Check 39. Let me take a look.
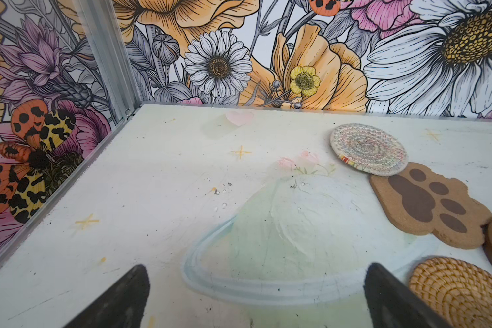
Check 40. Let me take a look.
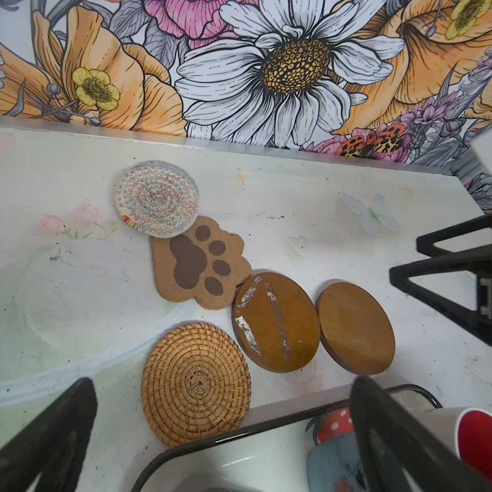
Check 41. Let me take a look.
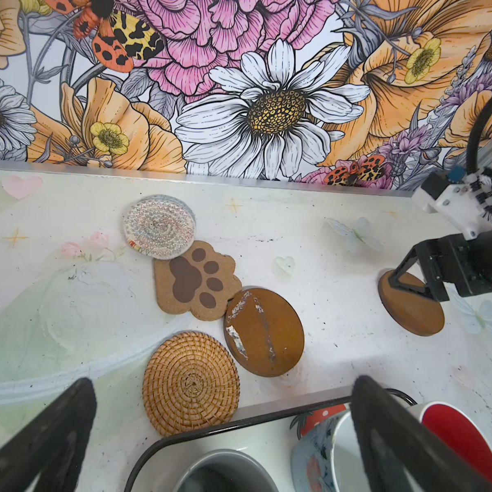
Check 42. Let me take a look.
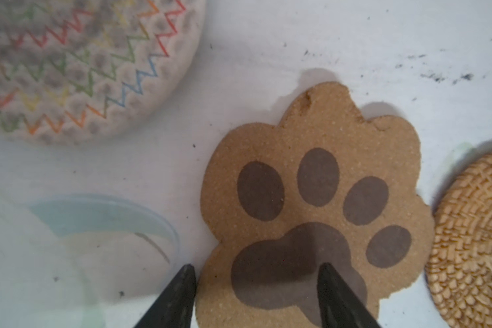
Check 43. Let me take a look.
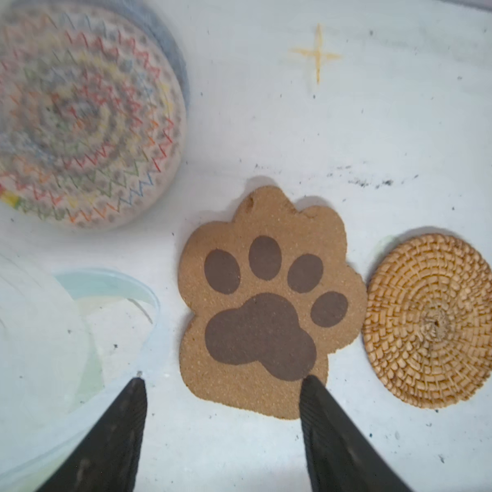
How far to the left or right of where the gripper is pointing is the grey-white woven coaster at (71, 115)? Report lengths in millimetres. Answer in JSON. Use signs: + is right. {"right_mm": -76}
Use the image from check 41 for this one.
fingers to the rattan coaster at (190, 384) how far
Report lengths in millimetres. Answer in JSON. {"answer_mm": 242}
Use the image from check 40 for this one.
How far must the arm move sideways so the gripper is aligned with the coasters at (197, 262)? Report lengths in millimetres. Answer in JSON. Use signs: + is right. {"right_mm": -30}
